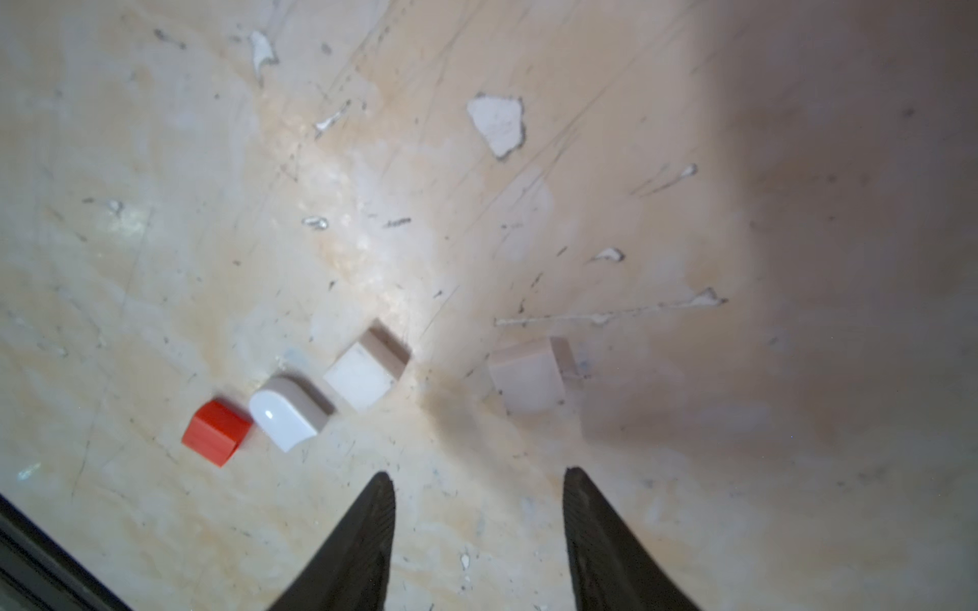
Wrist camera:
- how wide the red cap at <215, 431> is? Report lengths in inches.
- That'd be about 0.7 in.
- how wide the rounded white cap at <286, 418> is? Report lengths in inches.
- That'd be about 0.8 in.
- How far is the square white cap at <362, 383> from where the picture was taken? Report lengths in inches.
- 3.9 in or so.
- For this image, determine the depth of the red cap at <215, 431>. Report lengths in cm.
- Maybe 11.4 cm.
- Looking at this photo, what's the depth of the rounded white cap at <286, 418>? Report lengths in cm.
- Maybe 10.8 cm.
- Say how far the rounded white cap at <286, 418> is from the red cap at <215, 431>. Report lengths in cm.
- About 2.8 cm, straight-line.
